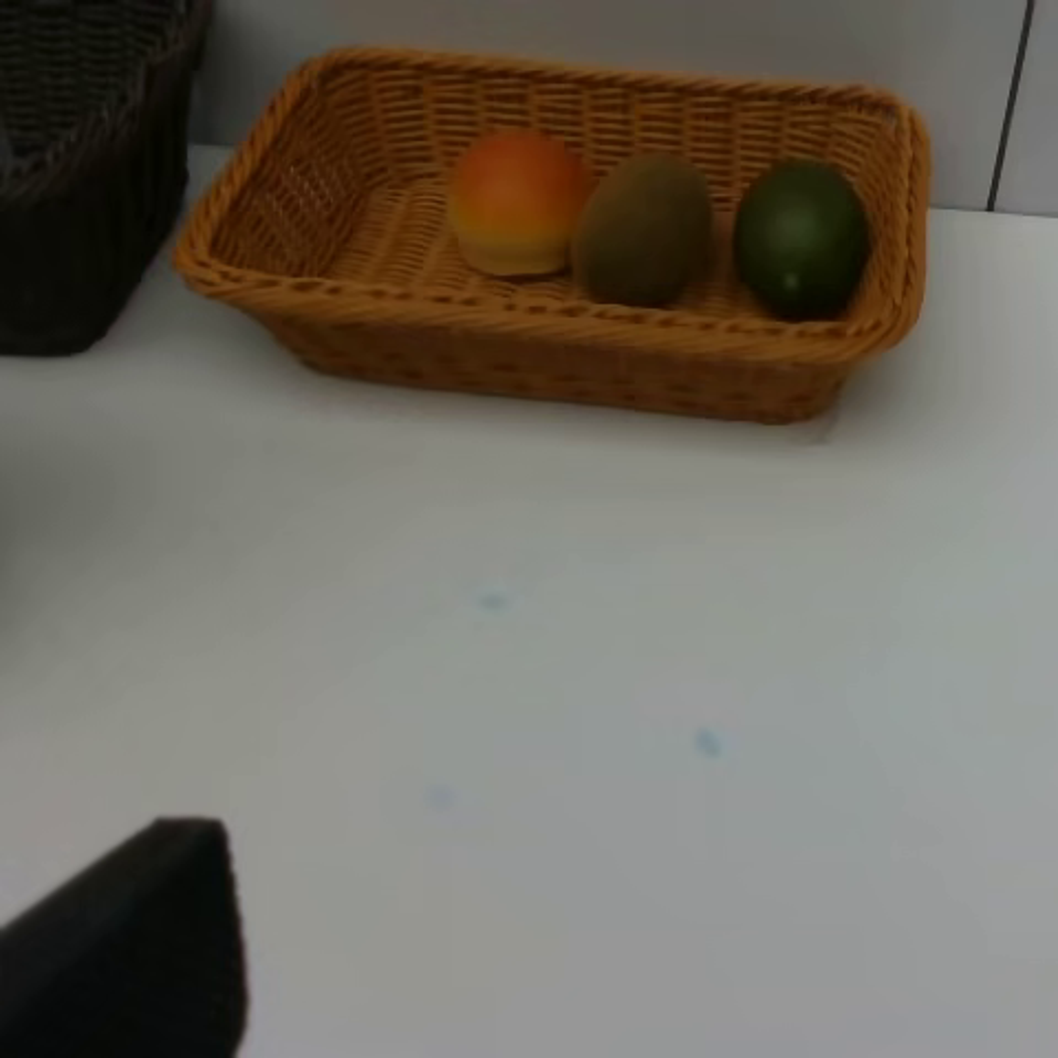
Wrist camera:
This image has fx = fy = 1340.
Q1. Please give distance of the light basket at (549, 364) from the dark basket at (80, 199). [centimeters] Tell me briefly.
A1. 19.9 centimetres

